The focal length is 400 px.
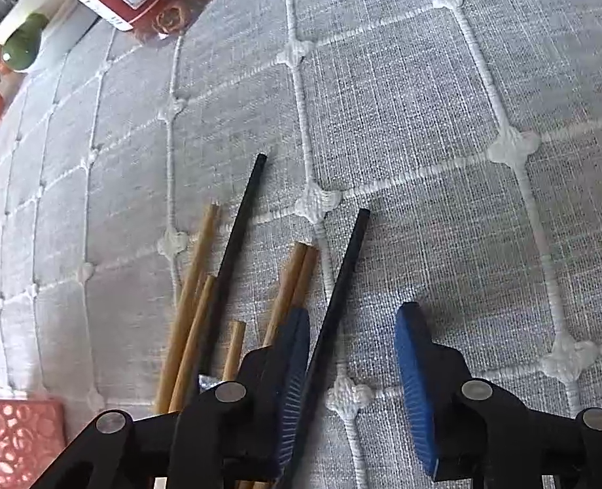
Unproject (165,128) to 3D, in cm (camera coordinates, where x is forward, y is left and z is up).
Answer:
(19.2, 7.0, 5.7)

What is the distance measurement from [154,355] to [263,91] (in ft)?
0.42

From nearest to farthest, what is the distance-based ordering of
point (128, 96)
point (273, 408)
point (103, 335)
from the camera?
point (273, 408)
point (103, 335)
point (128, 96)

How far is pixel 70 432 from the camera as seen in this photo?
0.20m

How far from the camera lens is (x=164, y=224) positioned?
0.590 ft

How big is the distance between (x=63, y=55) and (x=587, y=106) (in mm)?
374

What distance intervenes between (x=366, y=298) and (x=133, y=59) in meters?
0.21

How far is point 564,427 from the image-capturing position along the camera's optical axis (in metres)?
0.06

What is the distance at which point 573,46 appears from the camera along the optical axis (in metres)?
0.11

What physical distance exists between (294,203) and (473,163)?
6.6 cm

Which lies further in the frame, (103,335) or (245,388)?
(103,335)

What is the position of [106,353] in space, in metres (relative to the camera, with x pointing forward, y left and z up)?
(0.187, 0.101, -0.057)

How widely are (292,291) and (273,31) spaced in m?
0.12

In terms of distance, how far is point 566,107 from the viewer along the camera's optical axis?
10.6cm

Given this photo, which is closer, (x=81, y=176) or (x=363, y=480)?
(x=363, y=480)

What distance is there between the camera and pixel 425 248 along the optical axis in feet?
0.41

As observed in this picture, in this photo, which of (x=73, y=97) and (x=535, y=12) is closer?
(x=535, y=12)

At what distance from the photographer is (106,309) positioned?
0.19 m

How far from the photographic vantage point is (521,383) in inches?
4.01

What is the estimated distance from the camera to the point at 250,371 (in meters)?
0.10

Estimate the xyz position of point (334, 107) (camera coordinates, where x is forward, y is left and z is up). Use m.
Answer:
(0.148, -0.012, 0.052)

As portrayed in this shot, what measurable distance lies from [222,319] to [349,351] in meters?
0.05

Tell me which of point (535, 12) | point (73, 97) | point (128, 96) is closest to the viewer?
point (535, 12)
